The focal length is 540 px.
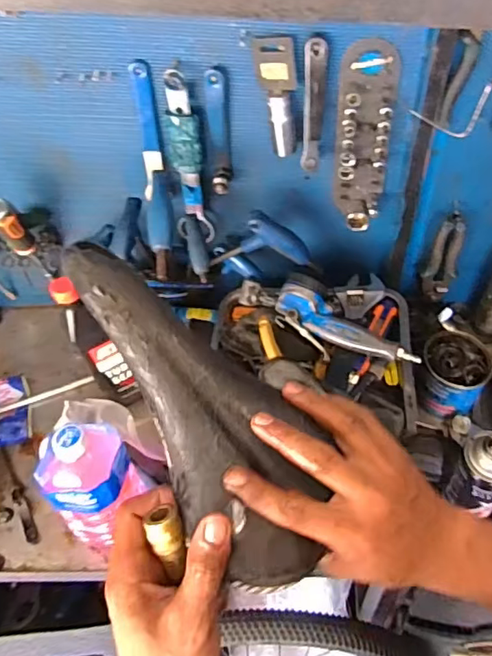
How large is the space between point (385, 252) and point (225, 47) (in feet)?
1.216

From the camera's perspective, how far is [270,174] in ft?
2.396

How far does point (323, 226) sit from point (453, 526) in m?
0.503

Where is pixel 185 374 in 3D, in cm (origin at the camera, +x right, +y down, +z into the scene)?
(-3.8, 2.9, 38.2)

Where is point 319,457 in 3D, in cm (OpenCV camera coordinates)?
(5.0, 8.2, 35.6)

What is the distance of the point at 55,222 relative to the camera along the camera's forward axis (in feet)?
2.802

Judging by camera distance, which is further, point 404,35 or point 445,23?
point 404,35

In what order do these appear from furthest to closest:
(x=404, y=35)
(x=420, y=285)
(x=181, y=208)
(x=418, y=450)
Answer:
(x=420, y=285) > (x=181, y=208) > (x=418, y=450) > (x=404, y=35)

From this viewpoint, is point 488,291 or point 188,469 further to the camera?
point 488,291

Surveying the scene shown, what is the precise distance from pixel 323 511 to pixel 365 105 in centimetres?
49.3

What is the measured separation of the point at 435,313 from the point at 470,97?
377 mm

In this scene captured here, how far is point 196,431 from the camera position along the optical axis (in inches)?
14.85

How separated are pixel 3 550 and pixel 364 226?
2.038 feet

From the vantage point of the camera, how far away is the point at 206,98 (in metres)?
0.650

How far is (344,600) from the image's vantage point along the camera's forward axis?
1.153 m

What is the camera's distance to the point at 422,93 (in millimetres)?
610

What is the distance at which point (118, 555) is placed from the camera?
14.59 inches

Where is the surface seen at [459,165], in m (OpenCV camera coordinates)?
(0.294, -0.224, 0.687)

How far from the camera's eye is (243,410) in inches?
15.22

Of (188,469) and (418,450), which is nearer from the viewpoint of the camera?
(188,469)

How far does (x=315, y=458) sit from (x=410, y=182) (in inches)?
18.91

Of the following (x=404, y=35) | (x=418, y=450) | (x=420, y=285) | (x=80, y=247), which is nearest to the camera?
(x=80, y=247)

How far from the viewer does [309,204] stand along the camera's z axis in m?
0.763
